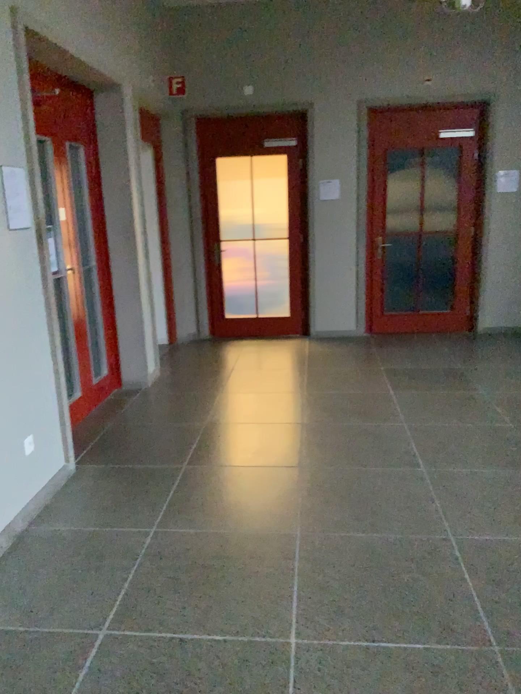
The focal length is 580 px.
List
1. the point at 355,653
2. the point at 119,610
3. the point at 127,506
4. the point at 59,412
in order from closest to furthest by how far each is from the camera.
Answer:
the point at 355,653
the point at 119,610
the point at 127,506
the point at 59,412

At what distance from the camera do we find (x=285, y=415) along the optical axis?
4.15 meters

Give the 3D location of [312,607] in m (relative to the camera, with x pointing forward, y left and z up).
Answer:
(2.19, -0.20, -1.01)

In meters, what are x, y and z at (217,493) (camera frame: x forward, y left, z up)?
(3.06, 0.22, -0.81)

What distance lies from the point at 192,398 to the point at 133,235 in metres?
1.42

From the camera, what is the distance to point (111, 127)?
444cm

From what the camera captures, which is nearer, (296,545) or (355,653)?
(355,653)

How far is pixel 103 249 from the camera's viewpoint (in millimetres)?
4578

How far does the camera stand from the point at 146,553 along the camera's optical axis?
2541 mm

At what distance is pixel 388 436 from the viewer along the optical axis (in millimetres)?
3711

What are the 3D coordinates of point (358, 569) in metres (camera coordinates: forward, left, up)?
(2.40, -0.41, -0.95)

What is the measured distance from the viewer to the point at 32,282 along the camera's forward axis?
2.95 metres

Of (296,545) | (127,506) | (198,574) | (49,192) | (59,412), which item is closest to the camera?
(198,574)

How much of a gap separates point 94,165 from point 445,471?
3277mm

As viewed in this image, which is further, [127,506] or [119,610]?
[127,506]

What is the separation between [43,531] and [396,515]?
168 centimetres

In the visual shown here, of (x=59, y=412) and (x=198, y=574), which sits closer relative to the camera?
(x=198, y=574)

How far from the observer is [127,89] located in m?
4.55

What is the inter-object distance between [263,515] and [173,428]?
1.32 meters

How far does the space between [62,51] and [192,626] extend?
3117mm

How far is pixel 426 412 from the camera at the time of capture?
4.11 m

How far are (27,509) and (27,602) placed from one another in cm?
67

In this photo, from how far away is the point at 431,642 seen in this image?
200 centimetres
